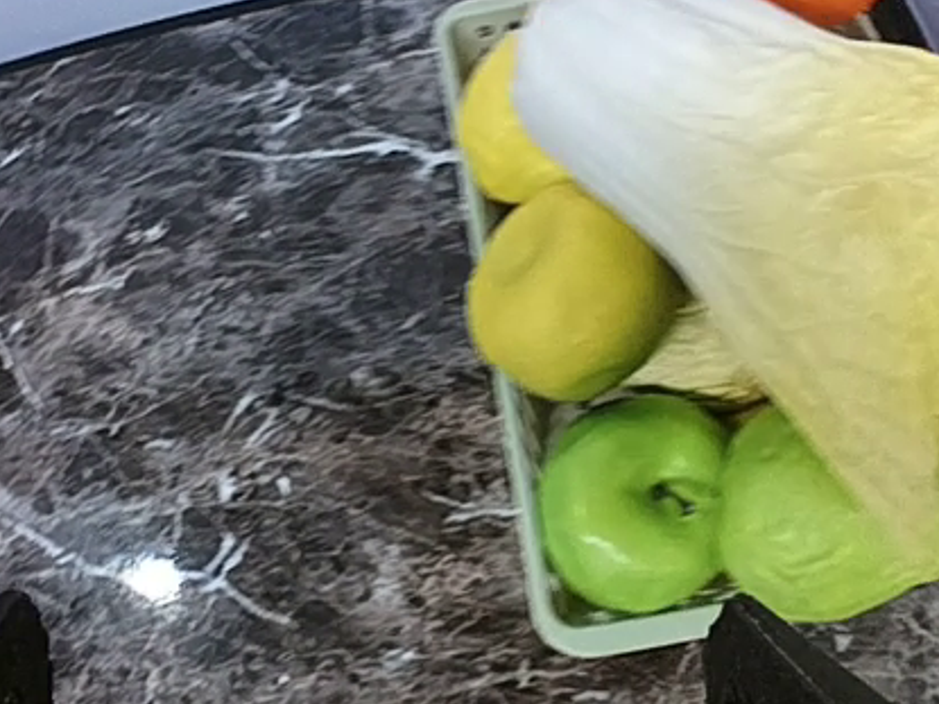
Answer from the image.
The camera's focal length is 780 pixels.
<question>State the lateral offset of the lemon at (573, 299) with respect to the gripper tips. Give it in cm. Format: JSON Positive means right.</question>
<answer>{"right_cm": 6.0}</answer>
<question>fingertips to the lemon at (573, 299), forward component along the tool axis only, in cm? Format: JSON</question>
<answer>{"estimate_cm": 14.2}</answer>
